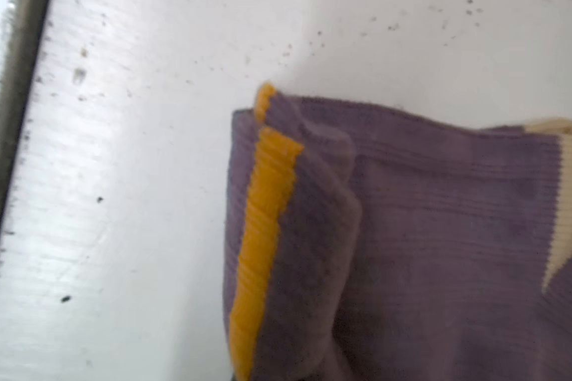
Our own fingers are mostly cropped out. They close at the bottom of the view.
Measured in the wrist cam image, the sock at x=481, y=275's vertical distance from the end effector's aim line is 0.011 m up.
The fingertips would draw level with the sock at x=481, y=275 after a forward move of 0.027 m.
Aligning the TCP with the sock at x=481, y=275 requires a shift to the right.
